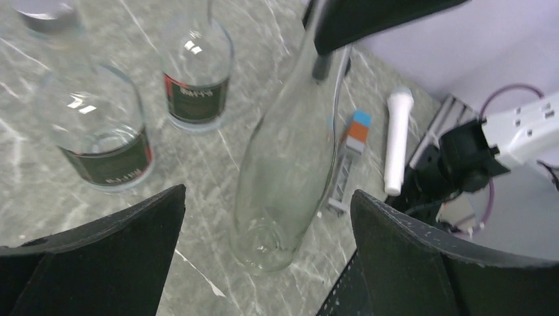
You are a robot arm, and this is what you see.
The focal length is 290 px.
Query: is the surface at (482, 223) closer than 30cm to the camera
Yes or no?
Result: no
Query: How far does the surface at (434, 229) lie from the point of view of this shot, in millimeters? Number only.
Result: 93
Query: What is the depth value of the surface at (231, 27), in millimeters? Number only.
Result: 587
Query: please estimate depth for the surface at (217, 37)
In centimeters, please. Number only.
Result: 33.3
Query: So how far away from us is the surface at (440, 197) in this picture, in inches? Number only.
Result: 18.2
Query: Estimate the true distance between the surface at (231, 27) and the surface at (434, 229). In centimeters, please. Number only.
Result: 59.5
